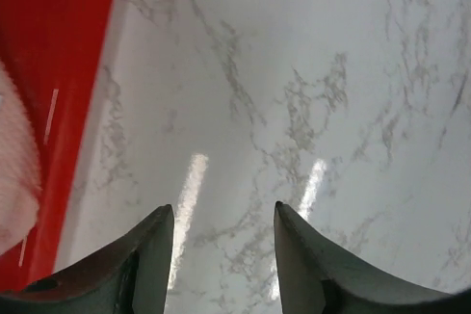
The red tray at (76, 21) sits nineteen centimetres from the gripper's fingertips.
